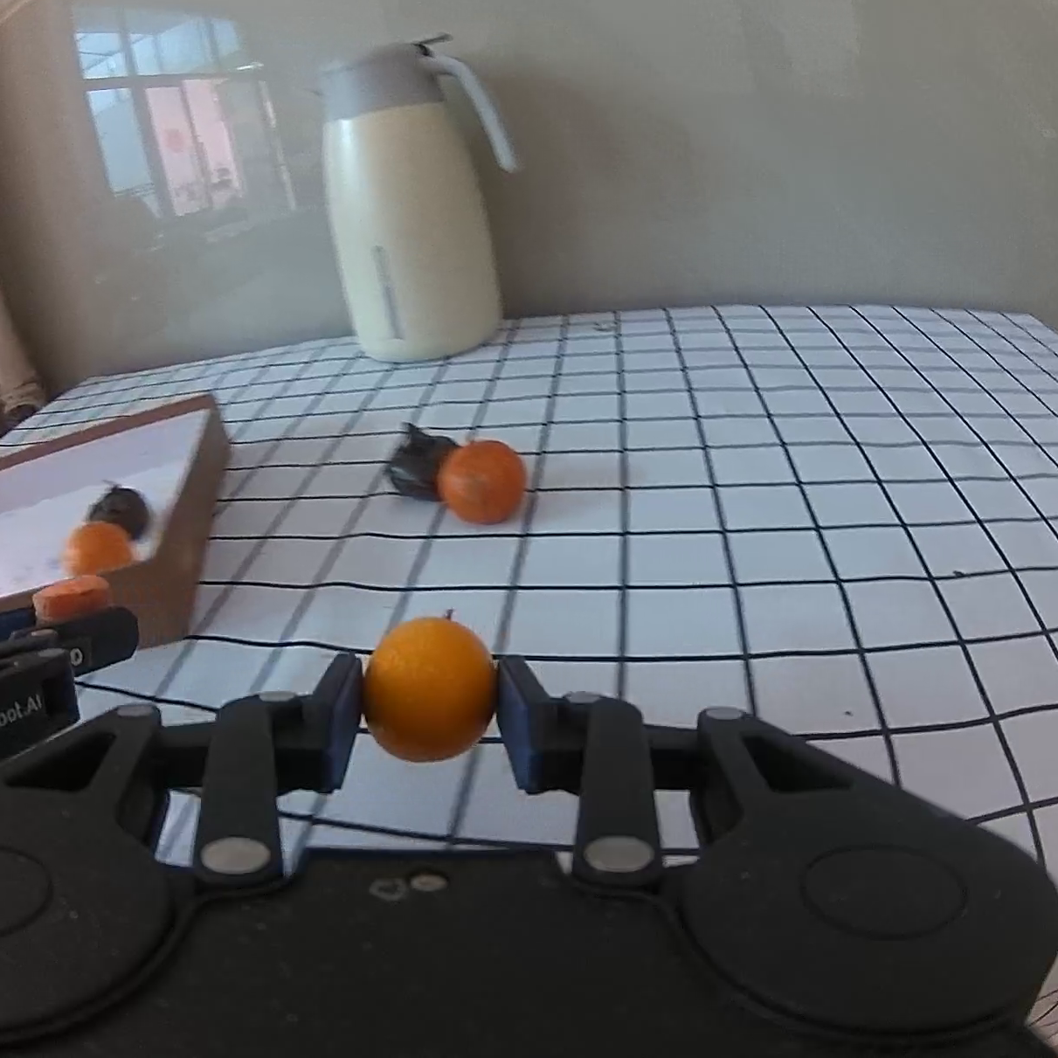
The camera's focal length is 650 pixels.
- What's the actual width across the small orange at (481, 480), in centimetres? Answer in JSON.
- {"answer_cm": 4.3}
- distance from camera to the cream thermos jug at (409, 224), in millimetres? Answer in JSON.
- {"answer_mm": 479}
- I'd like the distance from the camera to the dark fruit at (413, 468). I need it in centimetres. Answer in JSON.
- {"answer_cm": 34.4}
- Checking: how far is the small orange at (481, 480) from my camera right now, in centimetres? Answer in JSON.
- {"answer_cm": 30.6}
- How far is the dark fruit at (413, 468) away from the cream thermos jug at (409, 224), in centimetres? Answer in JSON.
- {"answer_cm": 24.5}
